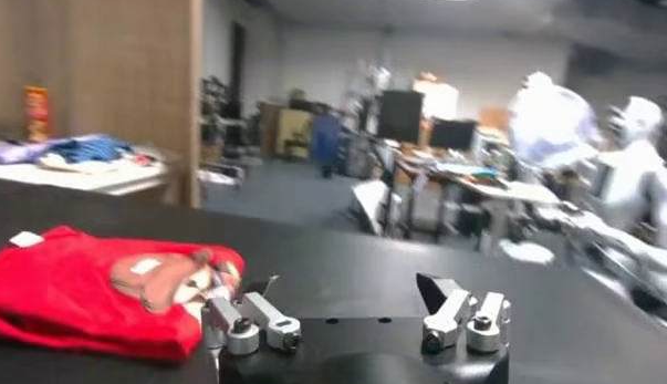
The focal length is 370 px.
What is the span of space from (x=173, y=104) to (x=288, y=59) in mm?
5481

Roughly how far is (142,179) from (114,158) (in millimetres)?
148

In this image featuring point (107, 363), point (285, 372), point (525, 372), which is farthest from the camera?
point (525, 372)

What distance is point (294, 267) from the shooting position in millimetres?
596

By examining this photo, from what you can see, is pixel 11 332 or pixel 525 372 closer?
pixel 11 332

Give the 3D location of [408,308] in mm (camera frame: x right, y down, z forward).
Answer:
(104, 161, 504)

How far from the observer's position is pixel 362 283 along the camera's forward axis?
567 millimetres

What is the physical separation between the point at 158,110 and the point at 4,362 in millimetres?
1451

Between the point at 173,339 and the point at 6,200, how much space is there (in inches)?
25.64

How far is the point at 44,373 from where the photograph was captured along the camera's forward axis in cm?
29.6

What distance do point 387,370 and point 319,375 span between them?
0.083 ft

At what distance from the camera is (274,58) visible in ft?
21.79

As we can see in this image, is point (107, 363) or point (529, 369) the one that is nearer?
point (107, 363)

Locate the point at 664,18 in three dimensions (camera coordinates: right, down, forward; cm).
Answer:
(438.3, -229.8, 484.1)

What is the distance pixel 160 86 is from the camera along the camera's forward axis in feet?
5.11

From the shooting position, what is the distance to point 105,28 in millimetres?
1459

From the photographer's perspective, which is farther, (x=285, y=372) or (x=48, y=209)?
(x=48, y=209)

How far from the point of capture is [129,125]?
1.59 metres

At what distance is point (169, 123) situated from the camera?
1588 millimetres

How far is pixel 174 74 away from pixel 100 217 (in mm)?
1034

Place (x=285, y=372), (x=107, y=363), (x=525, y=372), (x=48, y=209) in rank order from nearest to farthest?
(x=285, y=372)
(x=107, y=363)
(x=525, y=372)
(x=48, y=209)

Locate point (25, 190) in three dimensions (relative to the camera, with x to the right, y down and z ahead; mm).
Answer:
(-678, -2, 795)

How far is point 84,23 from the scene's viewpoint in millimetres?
1454
